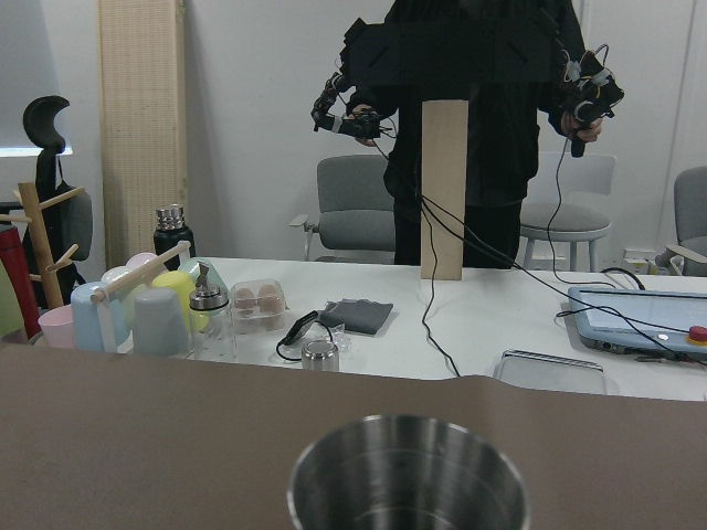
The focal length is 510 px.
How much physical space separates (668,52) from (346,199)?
1.460m

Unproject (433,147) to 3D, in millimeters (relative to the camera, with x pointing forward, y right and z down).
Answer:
(1088, 168, -255)

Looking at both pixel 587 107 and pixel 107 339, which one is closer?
pixel 107 339

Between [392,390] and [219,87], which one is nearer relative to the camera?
[392,390]

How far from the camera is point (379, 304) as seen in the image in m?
1.017

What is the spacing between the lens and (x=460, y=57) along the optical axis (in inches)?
38.95

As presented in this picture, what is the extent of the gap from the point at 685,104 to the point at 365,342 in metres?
2.014

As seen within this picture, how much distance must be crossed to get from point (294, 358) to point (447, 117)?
0.586 m

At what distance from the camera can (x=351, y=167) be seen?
2.261 meters

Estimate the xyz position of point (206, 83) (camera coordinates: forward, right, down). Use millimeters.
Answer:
(2412, -695, -867)

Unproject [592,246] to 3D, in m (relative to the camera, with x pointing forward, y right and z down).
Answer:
(1.770, 0.822, -0.073)

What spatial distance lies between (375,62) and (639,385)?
2.459 ft

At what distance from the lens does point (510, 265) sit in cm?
128.4

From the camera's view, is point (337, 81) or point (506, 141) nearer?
point (337, 81)

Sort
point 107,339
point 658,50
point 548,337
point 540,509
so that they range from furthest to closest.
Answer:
point 658,50 → point 548,337 → point 107,339 → point 540,509

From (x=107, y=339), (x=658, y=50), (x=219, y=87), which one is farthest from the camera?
(x=219, y=87)

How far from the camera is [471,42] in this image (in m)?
0.976

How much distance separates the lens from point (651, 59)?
6.925 feet

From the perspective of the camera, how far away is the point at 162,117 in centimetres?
231.2

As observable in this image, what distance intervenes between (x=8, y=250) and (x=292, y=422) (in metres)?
0.590

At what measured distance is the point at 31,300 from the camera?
0.840 metres

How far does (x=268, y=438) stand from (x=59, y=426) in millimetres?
223

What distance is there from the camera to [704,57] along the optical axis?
2.071 metres
